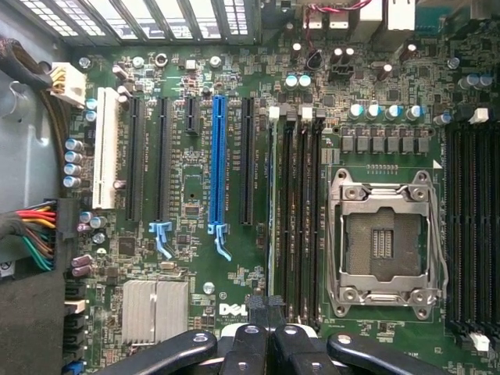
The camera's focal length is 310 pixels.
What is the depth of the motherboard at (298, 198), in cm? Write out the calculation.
Real size ≈ 29.7 cm
Endpoints: (80, 198), (494, 198)
Size in the image = 494 - 80 = 414 px
Depth = focal length * real size / size in the image = 310 * 29.7 / 414 = 22.2 cm
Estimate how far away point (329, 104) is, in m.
0.22
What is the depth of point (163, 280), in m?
0.22
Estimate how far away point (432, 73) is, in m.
0.22
